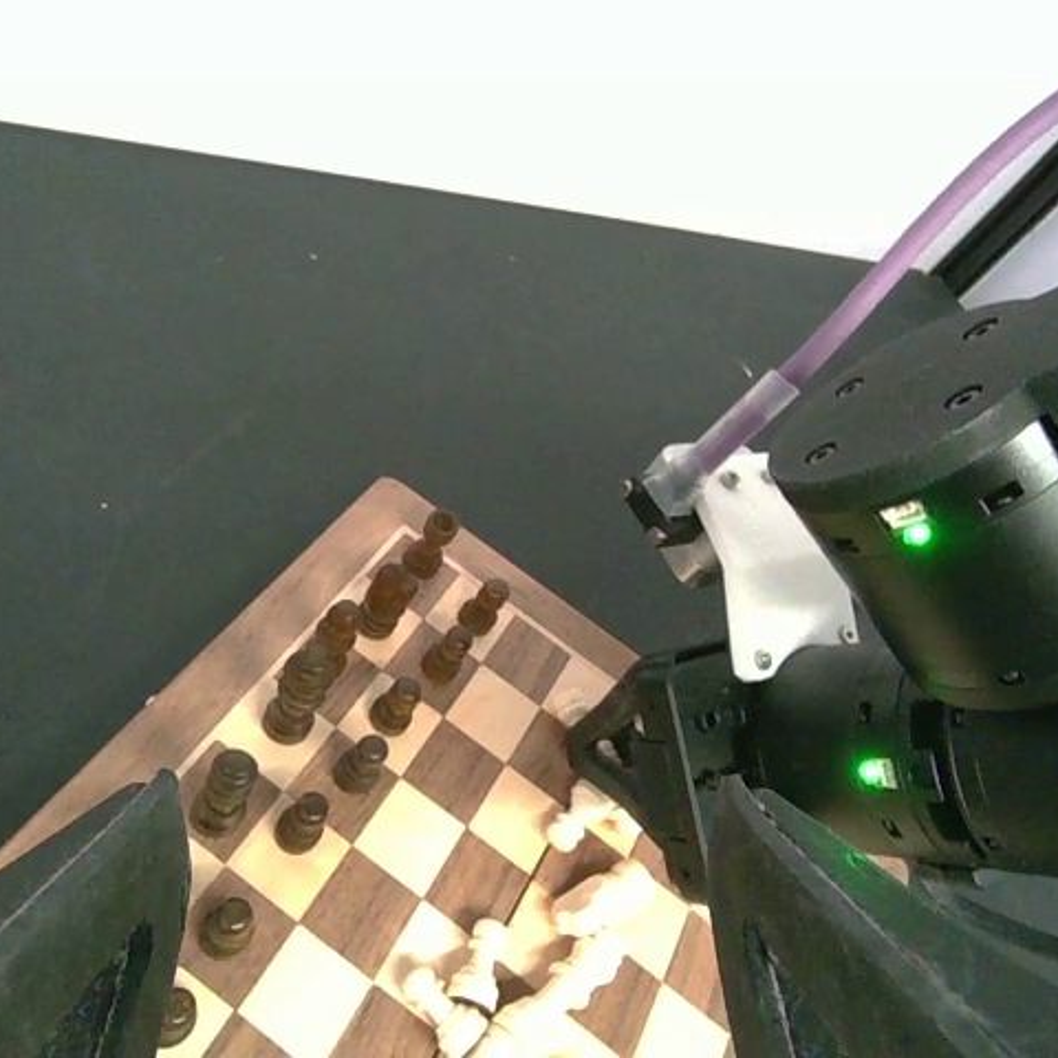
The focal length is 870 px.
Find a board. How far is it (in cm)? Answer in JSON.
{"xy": [439, 849], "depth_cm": 30.3}
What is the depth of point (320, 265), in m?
0.49
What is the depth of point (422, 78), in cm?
55.0
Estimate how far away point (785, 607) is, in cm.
24.8
